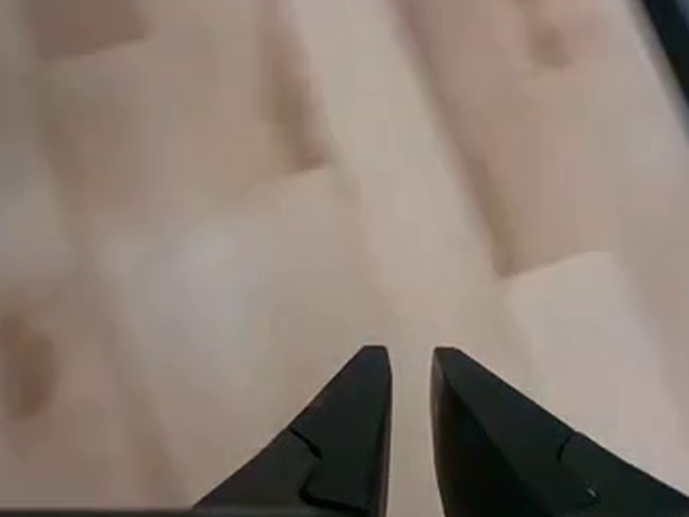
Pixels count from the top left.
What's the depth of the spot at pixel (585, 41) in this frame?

Roughly 26.0 cm

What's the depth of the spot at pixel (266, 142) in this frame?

Roughly 23.7 cm

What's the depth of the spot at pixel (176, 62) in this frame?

Roughly 24.0 cm

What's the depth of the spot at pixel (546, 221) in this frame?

Roughly 24.0 cm

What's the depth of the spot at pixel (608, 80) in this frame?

Roughly 25.7 cm

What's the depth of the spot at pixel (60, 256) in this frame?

Roughly 22.0 cm

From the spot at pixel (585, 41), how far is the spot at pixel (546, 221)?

Roughly 7.8 cm

